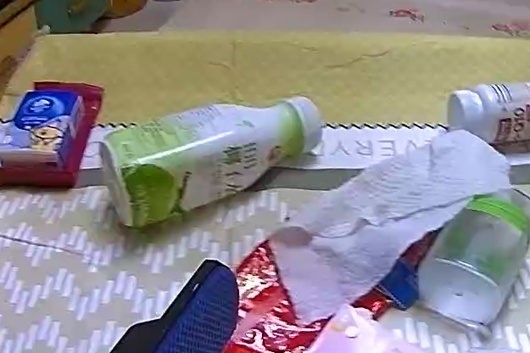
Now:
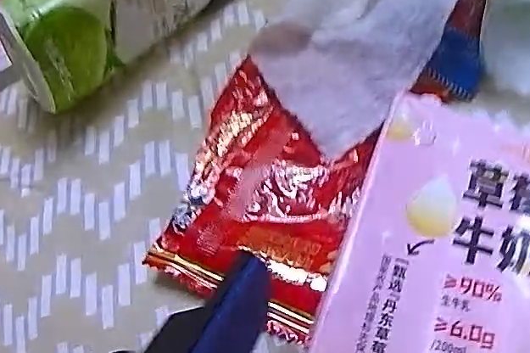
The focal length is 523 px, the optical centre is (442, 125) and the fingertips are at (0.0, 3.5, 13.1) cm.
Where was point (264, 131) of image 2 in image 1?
[266, 293]
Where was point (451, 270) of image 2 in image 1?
out of view
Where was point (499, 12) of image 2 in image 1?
[431, 263]
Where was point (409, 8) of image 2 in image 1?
[376, 243]
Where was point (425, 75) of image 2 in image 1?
[375, 289]
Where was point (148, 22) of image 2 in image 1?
[207, 190]
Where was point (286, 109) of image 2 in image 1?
[283, 284]
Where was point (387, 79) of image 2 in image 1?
[352, 284]
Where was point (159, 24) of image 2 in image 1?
[214, 192]
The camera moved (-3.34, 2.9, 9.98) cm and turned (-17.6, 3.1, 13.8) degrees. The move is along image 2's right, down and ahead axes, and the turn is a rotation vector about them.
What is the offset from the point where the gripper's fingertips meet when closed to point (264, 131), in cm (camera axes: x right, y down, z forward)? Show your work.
Same point in image 1: (266, 293)
Lens distortion: too large to triangulate
Depth ~ 17.7 cm
Right of the camera ~ -6.3 cm
Down from the camera ~ 0.2 cm
Offset = (right, down, depth) - fingertips = (-6.3, 0.2, 17.7) - (0.0, 3.5, 13.1) = (-6.3, -3.3, 4.6) cm
Between the fingers? no
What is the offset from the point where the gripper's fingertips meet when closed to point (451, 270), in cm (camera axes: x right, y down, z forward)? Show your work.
Same point in image 1: out of view, so can't triangulate
Depth ~ 11.6 cm
Right of the camera = (x - centre x) * depth / focal length = (451 - 442) * 11.6 / 523 = 0.2 cm
Down from the camera = (y - centre y) * depth / focal length = (270 - 125) * 11.6 / 523 = 3.2 cm
Offset = (right, down, depth) - fingertips = (0.2, 3.2, 11.6) - (0.0, 3.5, 13.1) = (0.2, -0.3, -1.5) cm
Between the fingers? yes
